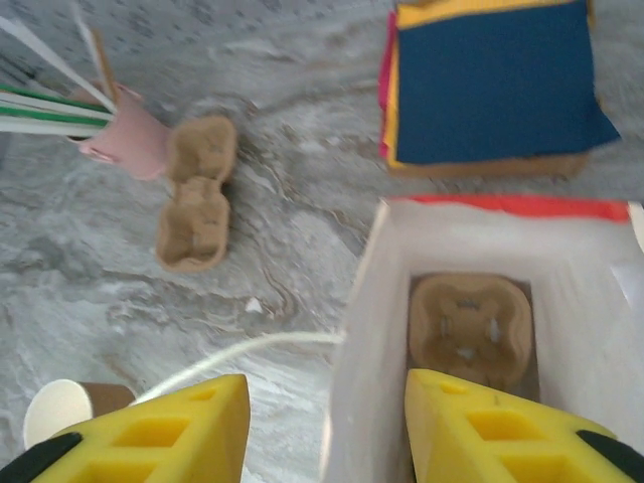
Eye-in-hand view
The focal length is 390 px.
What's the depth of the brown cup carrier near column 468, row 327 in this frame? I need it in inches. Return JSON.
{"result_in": 15.4}
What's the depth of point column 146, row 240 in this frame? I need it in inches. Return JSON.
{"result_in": 22.0}
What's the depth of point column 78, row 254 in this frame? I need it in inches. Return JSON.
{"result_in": 23.1}
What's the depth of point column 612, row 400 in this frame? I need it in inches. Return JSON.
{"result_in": 8.5}
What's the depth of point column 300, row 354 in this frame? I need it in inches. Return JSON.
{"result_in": 17.7}
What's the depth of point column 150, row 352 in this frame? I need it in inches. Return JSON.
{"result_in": 20.0}
